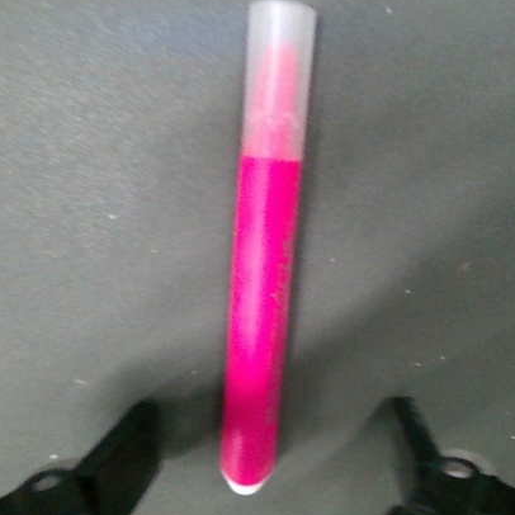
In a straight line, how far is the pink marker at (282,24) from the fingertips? 12.6 centimetres
